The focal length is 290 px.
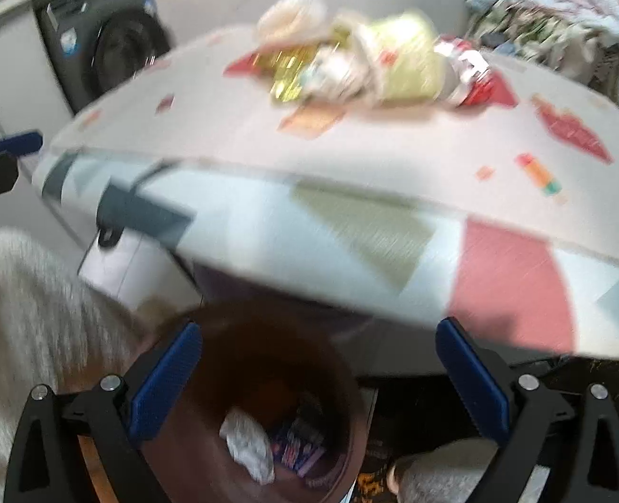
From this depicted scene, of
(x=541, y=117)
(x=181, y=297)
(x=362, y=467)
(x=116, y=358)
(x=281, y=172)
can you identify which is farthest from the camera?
(x=181, y=297)

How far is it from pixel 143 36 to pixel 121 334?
1.176m

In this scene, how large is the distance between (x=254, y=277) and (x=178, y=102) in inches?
10.09

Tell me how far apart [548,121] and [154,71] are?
1.989 ft

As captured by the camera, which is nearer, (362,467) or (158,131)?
(158,131)

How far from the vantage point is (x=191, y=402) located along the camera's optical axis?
0.361m

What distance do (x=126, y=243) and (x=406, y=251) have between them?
0.966 metres

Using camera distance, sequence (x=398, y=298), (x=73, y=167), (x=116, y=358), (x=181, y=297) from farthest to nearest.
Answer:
(x=181, y=297)
(x=116, y=358)
(x=73, y=167)
(x=398, y=298)

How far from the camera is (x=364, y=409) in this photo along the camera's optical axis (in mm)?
235

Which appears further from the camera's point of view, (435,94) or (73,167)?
(73,167)

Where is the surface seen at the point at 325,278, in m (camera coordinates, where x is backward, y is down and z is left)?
(-0.146, 0.013, -0.008)

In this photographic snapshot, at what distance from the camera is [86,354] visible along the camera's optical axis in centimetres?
27.9

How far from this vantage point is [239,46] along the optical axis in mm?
421

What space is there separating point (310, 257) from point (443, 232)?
0.237 feet

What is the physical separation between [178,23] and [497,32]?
1332 millimetres

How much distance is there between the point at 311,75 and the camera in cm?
21.1

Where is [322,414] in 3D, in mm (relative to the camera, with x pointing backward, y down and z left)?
(-388, 243, -17)

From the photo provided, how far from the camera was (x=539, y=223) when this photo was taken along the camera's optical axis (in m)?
0.137

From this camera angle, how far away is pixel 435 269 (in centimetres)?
13.6

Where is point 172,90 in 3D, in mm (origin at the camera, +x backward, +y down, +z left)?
(-316, -213, 186)

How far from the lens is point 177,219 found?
17.6 cm

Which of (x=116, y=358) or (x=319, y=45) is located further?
(x=116, y=358)

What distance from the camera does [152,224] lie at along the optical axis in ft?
0.590
